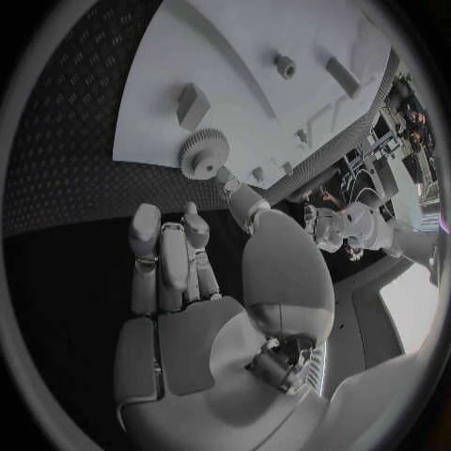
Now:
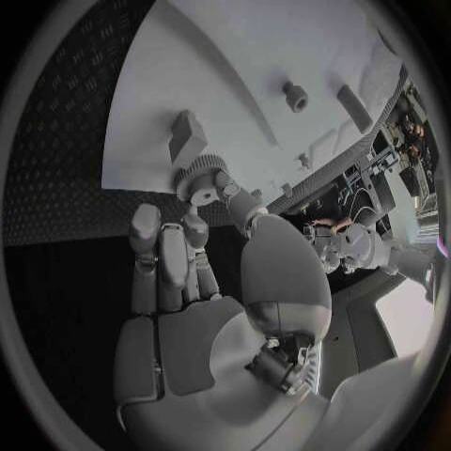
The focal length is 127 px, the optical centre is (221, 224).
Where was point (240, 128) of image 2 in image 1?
[239, 100]
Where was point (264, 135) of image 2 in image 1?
[262, 108]
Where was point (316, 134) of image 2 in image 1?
[312, 109]
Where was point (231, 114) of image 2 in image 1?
[230, 87]
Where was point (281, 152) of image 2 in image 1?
[279, 126]
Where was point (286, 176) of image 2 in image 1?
[286, 153]
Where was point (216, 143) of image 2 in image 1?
[218, 115]
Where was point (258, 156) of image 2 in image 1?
[258, 129]
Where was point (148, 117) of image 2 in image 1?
[158, 90]
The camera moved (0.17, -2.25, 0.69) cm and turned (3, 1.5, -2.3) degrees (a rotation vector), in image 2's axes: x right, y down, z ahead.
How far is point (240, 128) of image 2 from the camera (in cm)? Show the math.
Match in image 1: (239, 100)
Lens distortion: too large to triangulate
Estimated depth ≈ 9.8 cm
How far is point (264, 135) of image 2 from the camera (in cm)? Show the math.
Match in image 1: (262, 108)
Lens distortion: too large to triangulate
Estimated depth ≈ 11.6 cm
